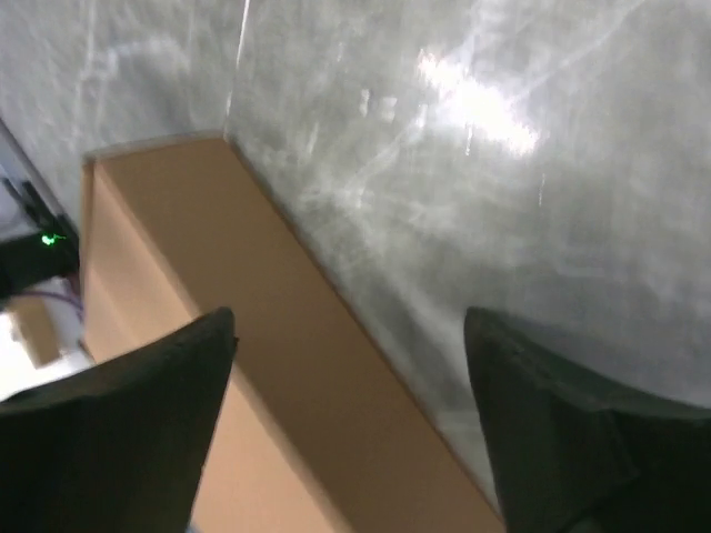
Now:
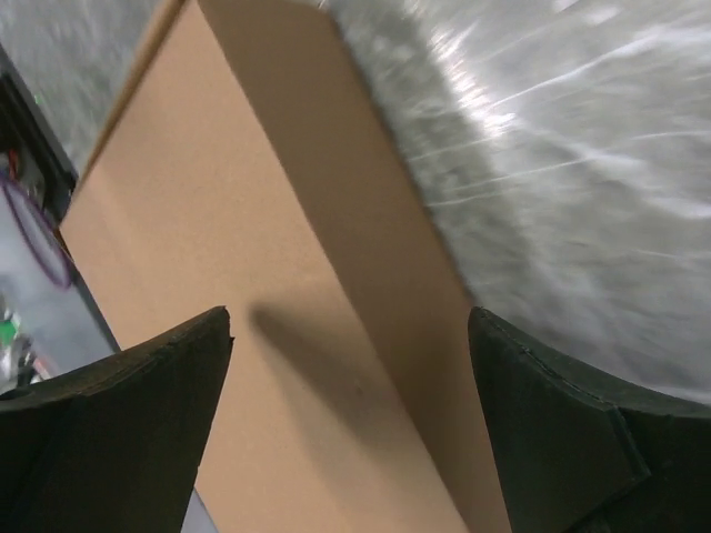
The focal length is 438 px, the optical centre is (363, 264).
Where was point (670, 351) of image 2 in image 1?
hidden
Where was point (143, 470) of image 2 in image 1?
on the gripper
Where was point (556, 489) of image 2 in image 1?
on the gripper
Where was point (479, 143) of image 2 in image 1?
[349, 216]
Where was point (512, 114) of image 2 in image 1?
[361, 189]
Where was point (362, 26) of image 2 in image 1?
[253, 142]
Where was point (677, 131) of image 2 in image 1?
[465, 182]
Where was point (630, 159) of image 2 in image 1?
[445, 209]
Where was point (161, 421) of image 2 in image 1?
on the gripper
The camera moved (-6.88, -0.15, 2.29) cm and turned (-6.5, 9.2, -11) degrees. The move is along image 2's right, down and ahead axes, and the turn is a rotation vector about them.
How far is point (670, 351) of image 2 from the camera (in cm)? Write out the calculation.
Match in image 1: hidden, so can't triangulate
Depth ≈ 13.6 cm
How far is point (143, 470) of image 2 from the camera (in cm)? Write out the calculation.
Match in image 1: it moves with the camera, so can't triangulate
Depth ≈ 9.2 cm
